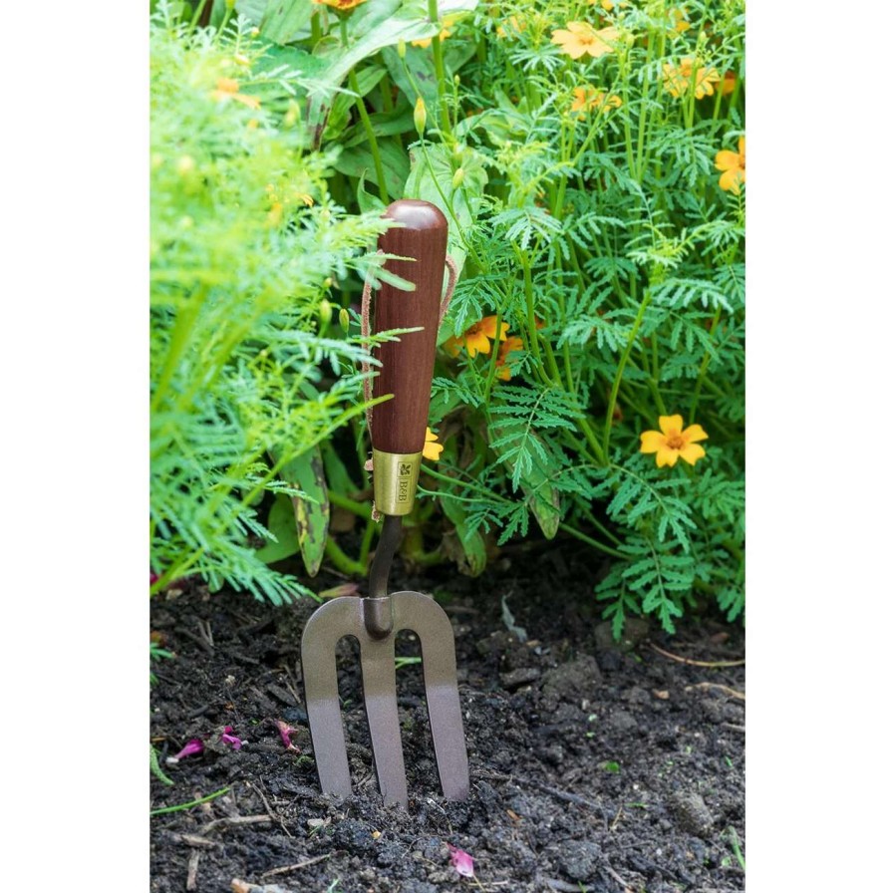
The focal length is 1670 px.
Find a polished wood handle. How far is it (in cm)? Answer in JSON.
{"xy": [408, 314], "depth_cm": 76.0}
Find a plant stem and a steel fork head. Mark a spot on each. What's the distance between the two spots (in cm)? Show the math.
Plant stem: at (367, 125), depth ≈ 89.7 cm
Steel fork head: at (383, 692), depth ≈ 83.5 cm
Gap across the image ≈ 29.6 cm
Depth gap = 89.7 − 83.5 = 6.2 cm
Distance = √(gap across the image² + depth gap²) = √(29.6² + 6.2²) = 30.2 cm
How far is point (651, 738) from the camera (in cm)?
92.0
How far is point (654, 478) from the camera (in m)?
0.974
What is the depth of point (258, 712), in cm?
87.7
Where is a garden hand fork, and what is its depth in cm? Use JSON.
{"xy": [391, 503], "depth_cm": 80.0}
